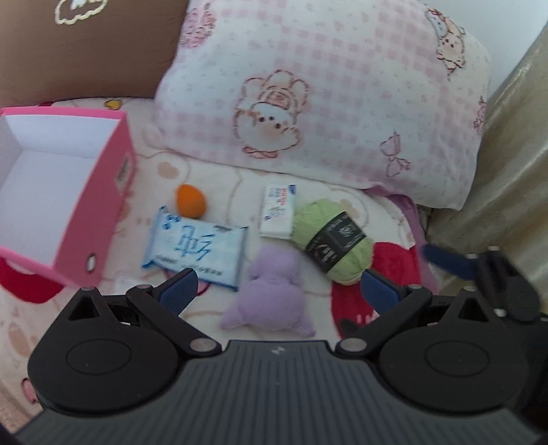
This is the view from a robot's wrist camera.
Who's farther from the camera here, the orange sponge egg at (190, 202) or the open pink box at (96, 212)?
the orange sponge egg
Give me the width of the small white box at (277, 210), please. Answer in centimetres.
4.5cm
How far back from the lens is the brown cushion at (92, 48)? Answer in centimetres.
28.8cm
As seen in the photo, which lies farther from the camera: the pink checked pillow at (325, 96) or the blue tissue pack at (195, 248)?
the pink checked pillow
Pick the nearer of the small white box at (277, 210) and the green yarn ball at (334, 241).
the green yarn ball
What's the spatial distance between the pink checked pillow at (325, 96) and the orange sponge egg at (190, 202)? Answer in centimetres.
24.7cm
